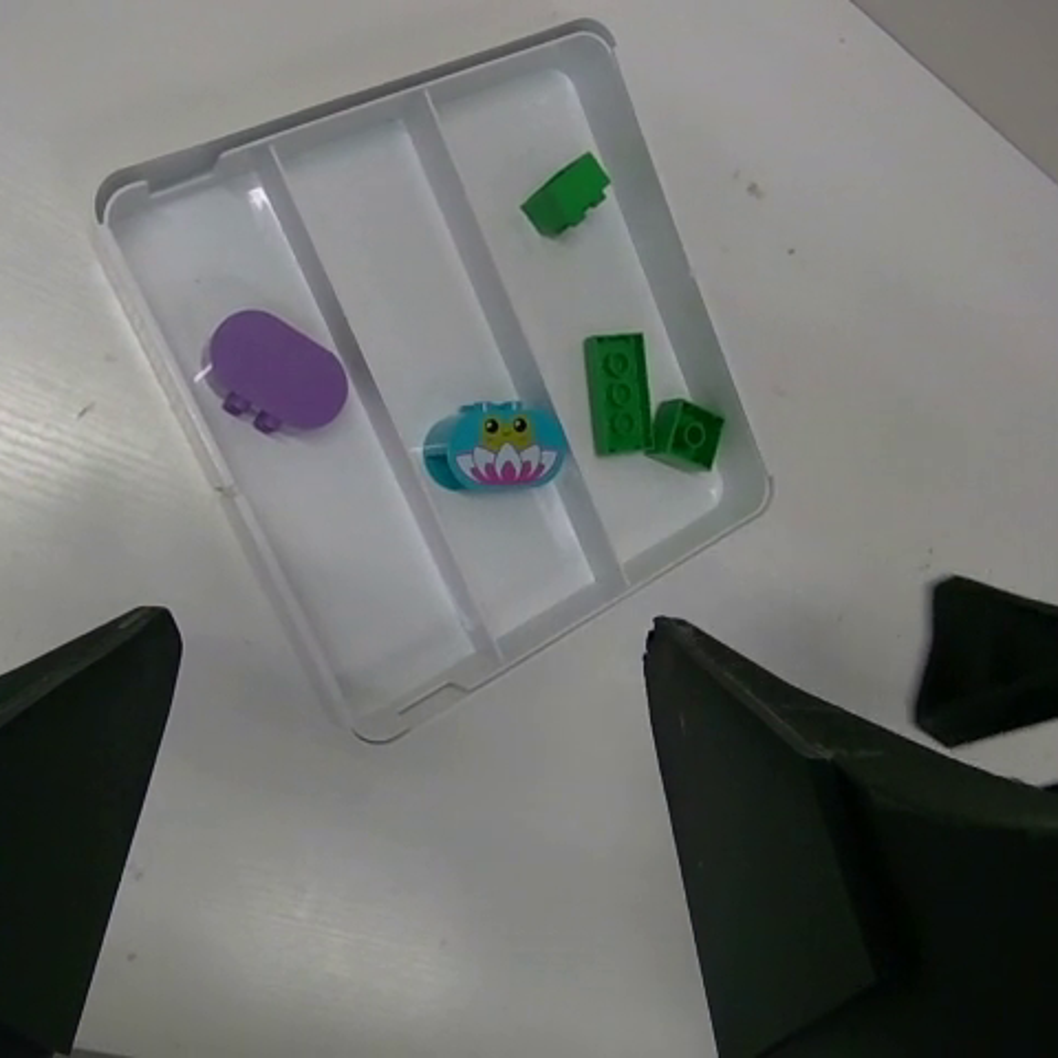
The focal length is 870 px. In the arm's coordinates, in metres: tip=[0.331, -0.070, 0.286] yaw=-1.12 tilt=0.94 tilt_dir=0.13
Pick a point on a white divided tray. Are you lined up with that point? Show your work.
White divided tray: at (358, 219)
Where the gripper would land if lowered vertically: (192, 566)
Gap right in the picture ≈ 0.075 m
Gap up in the picture ≈ 0.168 m
Picture right, in the arm's axes = (cos(yaw), sin(yaw)) = (cos(-1.12), sin(-1.12)) = (0.436, -0.900)
Picture up, in the arm's axes = (-sin(yaw), cos(yaw)) = (0.900, 0.436)
Move = gap right × picture right + gap up × picture up = 0.075 × (0.436, -0.900) + 0.168 × (0.900, 0.436) = (0.184, 0.006) m
Goal = tip + move = (0.331, -0.070) + (0.184, 0.006) = (0.515, -0.064) m
Length of the move = √(0.184² + 0.006²) = 0.184 m
Lined up (within 0.02 m)? 0.184 ≥ 0.02, so no
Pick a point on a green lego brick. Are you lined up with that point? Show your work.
Green lego brick: at (618, 375)
Where the gripper would land if lowered vertically: (192, 566)
Gap right in the picture ≈ 0.217 m
Gap up in the picture ≈ 0.102 m
Picture right, in the arm's axes = (cos(yaw), sin(yaw)) = (cos(-1.12), sin(-1.12)) = (0.436, -0.900)
Picture up, in the arm's axes = (-sin(yaw), cos(yaw)) = (0.900, 0.436)
Move = gap right × picture right + gap up × picture up = 0.217 × (0.436, -0.900) + 0.102 × (0.900, 0.436) = (0.186, -0.151) m
Goal = tip + move = (0.331, -0.070) + (0.186, -0.151) = (0.517, -0.221) m
Length of the move = √(0.186² + (-0.151)²) = 0.240 m
Lined up (within 0.02 m)? 0.240 ≥ 0.02, so no
